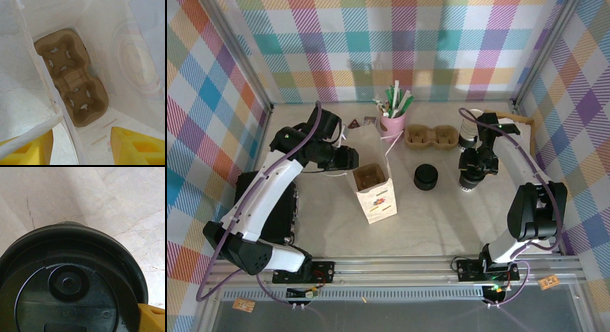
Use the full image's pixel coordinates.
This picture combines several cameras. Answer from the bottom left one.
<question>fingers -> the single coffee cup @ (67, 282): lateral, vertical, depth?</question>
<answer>0.0 in right, 1.0 in up, 0.2 in back</answer>
